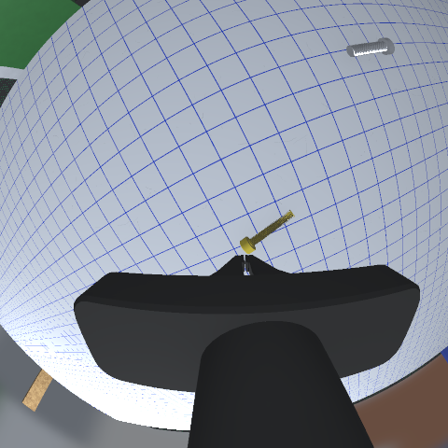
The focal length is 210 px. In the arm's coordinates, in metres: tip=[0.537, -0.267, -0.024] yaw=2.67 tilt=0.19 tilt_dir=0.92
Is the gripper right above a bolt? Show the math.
Bolt: pixel (251, 242)
Going straight down, the gripper lands at: (243, 241)
Gap right in the image ≈ 0.008 m
Gap up in the image ≈ 0.000 m
Image right, in the arm's axes = (cos(yaw), sin(yaw)) = (cos(2.67), sin(2.67)) = (-0.891, 0.454)
Image up, in the arm's axes = (-sin(yaw), cos(yaw)) = (-0.454, -0.891)
Move = gap right × image right + gap up × image up = 0.008 × (-0.891, 0.454) + 0.000 × (-0.454, -0.891) = (-0.007, 0.004) m
New position = tip + move = (0.537, -0.267) + (-0.007, 0.004) = (0.530, -0.263) m
Distance to move = √((-0.007)² + 0.004²) = 0.008 m
Lined up (within 0.02 m)? 0.008 < 0.02, so yes
